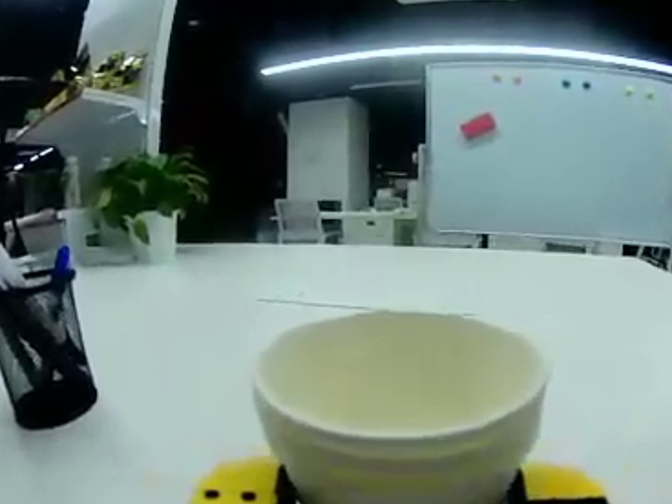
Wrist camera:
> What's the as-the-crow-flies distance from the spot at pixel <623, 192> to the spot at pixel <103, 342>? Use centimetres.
Estimated: 134.0 cm.
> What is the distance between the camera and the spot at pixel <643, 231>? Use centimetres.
Somewhere near 94.1 cm.
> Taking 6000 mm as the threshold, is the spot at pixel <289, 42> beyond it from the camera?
no
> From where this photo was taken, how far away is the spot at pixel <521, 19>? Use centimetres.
Roughly 282.8 cm from the viewpoint.
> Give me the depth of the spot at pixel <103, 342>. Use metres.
Its depth is about 0.379 m.
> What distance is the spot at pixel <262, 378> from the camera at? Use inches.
Estimated at 3.3 in.
